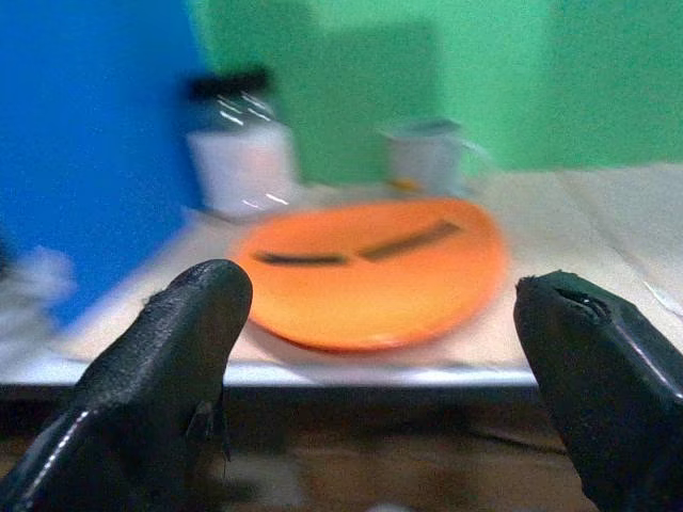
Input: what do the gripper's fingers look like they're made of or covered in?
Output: they look like they're covered in black rubber or a similar soft plastic.
Input: What's the camera depth reading for the white jar @ x=239, y=144?
Output: Approximately 46.8 centimeters.
Input: So which is further, the spot at pixel x=229, y=227 or the spot at pixel x=512, y=225?
Output: The spot at pixel x=229, y=227.
Input: How far from the camera would you say the orange plate @ x=374, y=278 is?
Output: Approximately 34.6 centimeters.
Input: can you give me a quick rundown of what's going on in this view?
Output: two black gripper fingers are reaching toward a light-coloured tabletop with a round orange plate that has two dark strips on it. behind the plate there's a jar with a dark lid and a pale mug, against blue and green panels. the picture is pretty blurry.
Input: How much farther from the viewer is the spot at pixel x=209, y=56 than the spot at pixel x=318, y=342?
Output: Approximately 25.7 centimeters.
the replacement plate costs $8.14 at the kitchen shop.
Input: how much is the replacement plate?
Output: it's $8.14
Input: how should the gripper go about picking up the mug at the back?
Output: go in slowly and take it by the handle or close gently around its sides so it doesn't tip over.
